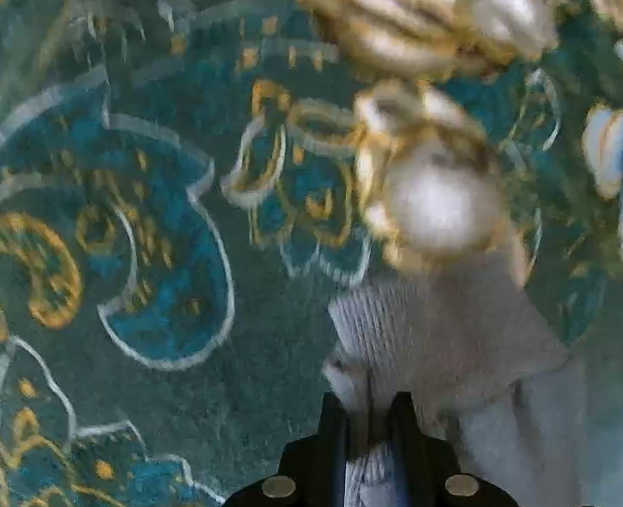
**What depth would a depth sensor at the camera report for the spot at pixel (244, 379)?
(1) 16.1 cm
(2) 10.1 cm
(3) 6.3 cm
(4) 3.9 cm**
(1)

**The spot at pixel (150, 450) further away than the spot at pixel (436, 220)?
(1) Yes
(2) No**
(2)

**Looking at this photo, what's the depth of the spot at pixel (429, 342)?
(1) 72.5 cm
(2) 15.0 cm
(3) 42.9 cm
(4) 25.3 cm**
(2)

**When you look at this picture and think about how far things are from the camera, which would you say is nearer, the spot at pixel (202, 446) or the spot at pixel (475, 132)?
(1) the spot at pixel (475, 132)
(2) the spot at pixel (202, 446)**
(2)

